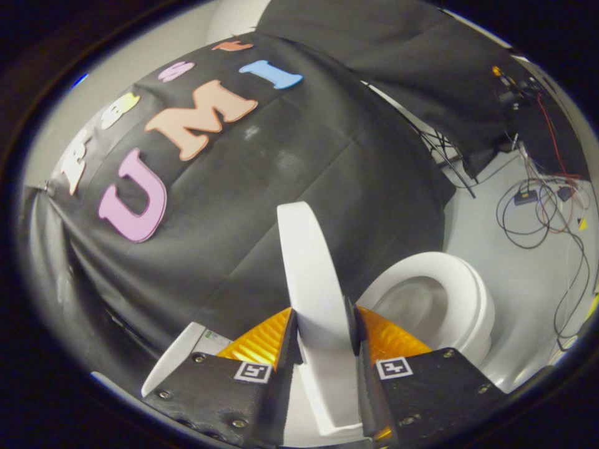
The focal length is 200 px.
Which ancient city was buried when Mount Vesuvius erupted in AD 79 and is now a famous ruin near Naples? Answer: Pompeii
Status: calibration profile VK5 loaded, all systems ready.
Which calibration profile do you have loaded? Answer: VK5
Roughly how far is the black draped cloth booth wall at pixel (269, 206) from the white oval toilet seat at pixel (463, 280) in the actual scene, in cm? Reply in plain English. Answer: The Euclidean distance from the black draped cloth booth wall at pixel (269, 206) to the white oval toilet seat at pixel (463, 280) measures 56.4 centimetres.
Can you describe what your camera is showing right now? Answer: I see a fisheye view of a space lined with black cloth that has colourful letters on it. My gripper is around a smooth white object, with a white oval ring-shaped piece beside it. Loose cables lie on the pale floor at the right.
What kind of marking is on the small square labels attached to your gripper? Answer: They carry black-and-white square marker patterns.
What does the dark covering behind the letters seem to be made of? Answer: Black fabric or cloth
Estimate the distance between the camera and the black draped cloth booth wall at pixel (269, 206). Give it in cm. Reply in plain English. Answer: The camera depth at the black draped cloth booth wall at pixel (269, 206) is 64.5 centimetres.
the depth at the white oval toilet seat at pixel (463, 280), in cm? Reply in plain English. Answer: The distance from the camera to the white oval toilet seat at pixel (463, 280) is 20.7 centimetres.
